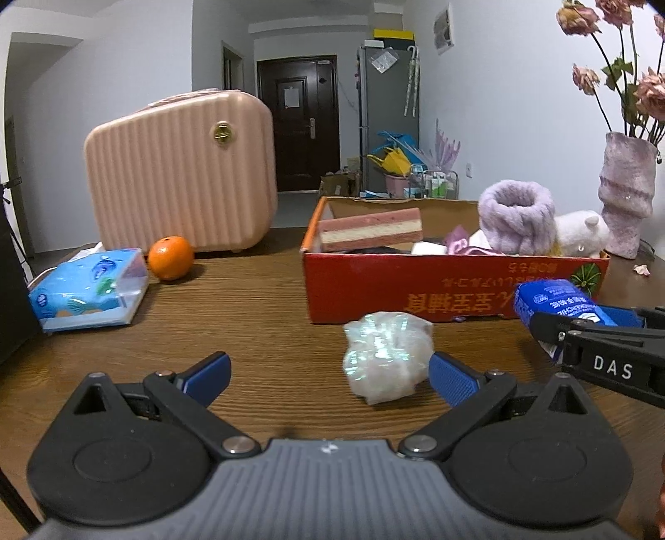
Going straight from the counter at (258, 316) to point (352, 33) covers 485 cm.
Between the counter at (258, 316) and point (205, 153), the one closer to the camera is the counter at (258, 316).
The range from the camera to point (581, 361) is 12 cm.
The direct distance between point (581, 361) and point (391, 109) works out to 300 cm.
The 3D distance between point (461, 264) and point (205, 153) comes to 34 cm.
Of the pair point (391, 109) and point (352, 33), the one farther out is point (352, 33).
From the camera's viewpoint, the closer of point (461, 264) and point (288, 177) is point (461, 264).
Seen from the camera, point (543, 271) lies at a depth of 24 cm.
